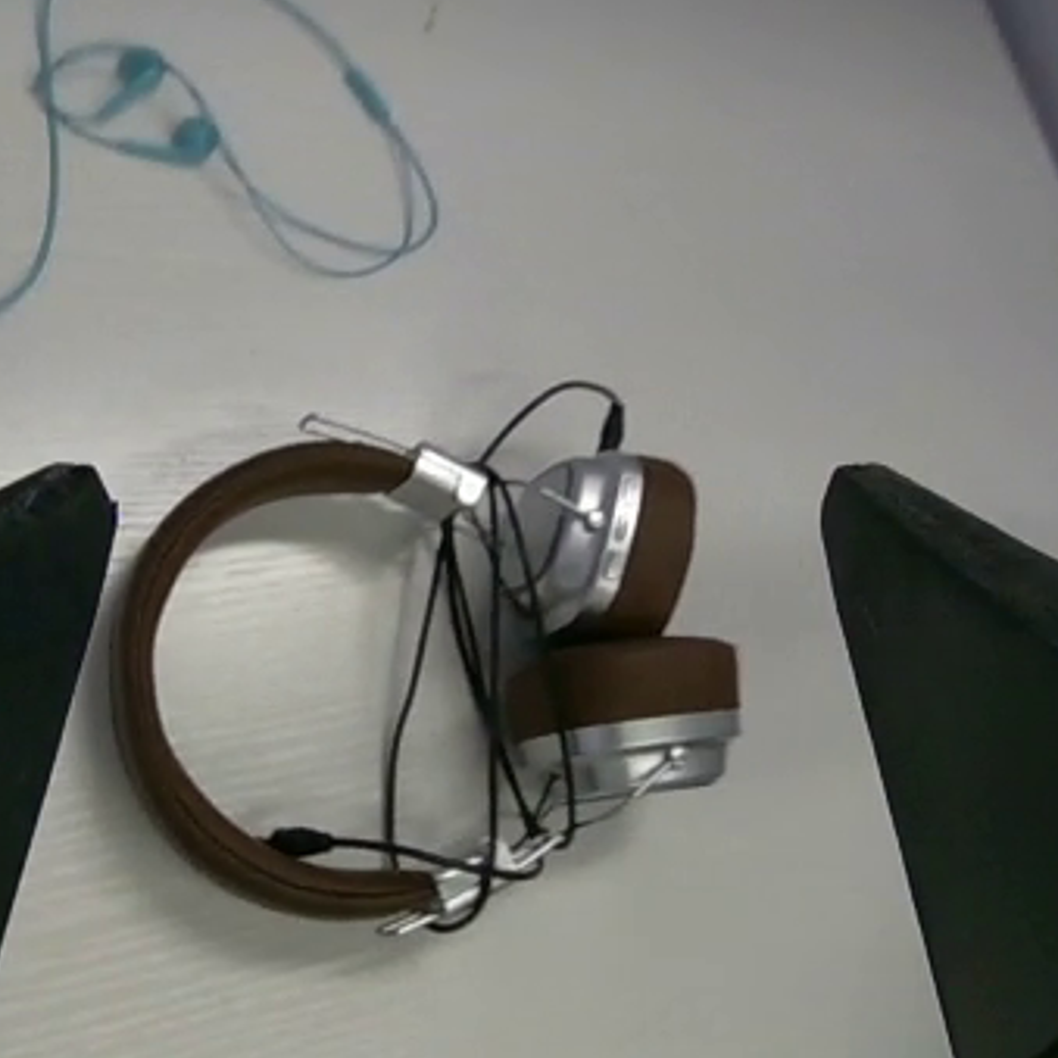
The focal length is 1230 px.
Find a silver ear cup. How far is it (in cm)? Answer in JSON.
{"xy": [578, 510], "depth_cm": 40.7}
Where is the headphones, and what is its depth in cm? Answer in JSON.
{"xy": [628, 713], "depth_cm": 38.0}
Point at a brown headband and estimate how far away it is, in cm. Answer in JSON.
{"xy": [307, 469], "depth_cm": 38.9}
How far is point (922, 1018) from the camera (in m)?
0.465
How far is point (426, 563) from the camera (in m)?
0.441
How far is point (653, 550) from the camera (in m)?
0.405
